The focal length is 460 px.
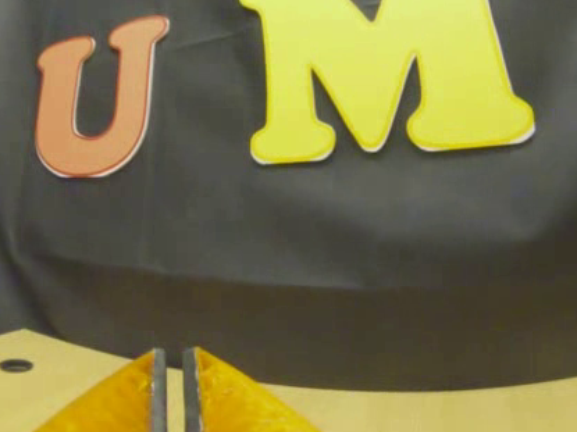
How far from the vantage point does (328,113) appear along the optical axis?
1.808 feet

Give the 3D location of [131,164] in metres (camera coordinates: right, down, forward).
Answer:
(-0.247, -0.090, 0.670)

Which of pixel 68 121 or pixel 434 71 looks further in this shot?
pixel 68 121

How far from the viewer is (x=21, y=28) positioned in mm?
818

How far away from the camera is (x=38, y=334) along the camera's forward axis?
0.704 metres

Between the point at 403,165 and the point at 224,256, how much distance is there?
26.6 cm

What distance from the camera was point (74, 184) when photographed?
717mm

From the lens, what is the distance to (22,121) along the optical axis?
78.2 cm

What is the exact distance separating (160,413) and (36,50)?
961 mm

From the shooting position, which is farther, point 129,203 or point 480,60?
point 129,203

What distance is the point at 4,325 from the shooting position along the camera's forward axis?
772 mm

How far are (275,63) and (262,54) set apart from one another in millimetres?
31

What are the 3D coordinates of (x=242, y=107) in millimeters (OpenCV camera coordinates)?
(-61, -170, 601)

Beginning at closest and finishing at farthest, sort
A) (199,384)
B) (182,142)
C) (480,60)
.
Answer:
(199,384) → (480,60) → (182,142)

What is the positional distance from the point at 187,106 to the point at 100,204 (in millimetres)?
236

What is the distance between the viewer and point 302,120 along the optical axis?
1.846ft

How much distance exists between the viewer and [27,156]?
77.4 cm

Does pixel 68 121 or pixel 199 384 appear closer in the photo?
pixel 199 384

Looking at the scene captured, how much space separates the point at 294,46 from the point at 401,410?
1.804 feet

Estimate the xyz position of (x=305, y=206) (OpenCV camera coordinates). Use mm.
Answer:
(21, -13, 558)

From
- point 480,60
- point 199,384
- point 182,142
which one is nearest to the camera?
point 199,384

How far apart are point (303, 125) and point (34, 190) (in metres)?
0.548

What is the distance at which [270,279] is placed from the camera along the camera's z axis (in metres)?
0.571
